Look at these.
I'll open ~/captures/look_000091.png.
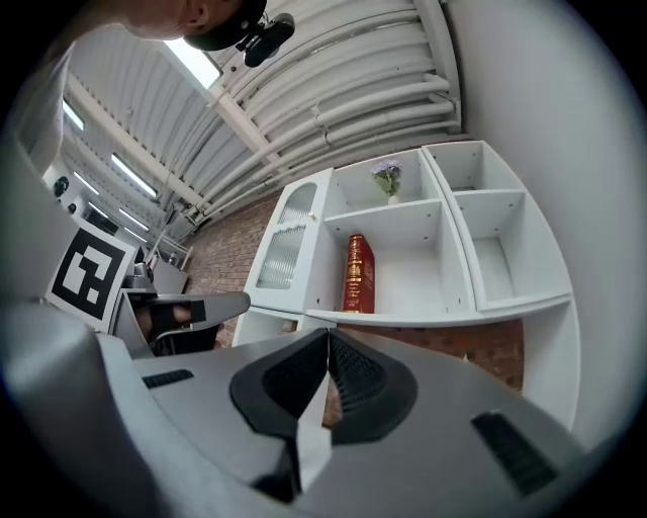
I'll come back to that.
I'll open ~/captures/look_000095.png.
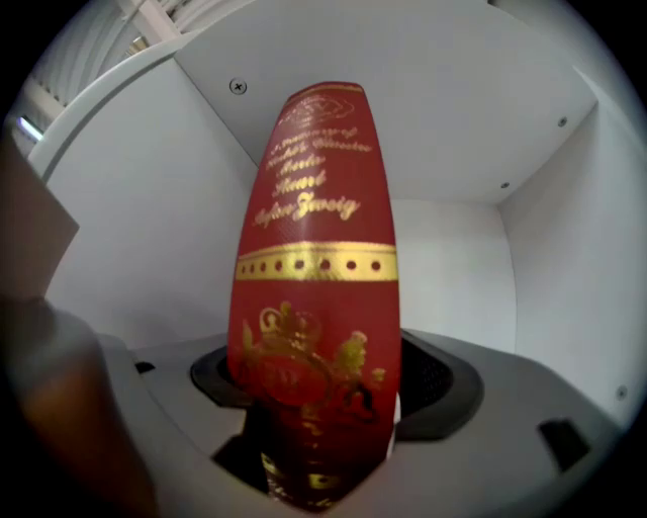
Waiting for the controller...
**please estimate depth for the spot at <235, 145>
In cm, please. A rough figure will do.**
11cm.

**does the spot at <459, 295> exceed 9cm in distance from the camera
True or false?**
True.

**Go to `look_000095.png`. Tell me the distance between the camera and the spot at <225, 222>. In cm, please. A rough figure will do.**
11cm.

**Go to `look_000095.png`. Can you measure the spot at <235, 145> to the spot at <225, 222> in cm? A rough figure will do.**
8cm.

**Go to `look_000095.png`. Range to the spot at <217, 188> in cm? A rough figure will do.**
10cm.

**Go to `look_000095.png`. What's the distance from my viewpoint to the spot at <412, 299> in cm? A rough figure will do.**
16cm.

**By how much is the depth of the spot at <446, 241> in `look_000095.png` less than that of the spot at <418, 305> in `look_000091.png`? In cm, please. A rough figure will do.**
30cm.

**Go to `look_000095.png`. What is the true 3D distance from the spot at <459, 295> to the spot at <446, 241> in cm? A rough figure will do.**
7cm.

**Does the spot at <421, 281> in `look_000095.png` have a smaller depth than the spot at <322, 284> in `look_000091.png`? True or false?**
True.

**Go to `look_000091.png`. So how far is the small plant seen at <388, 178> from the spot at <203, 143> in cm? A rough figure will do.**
247cm.

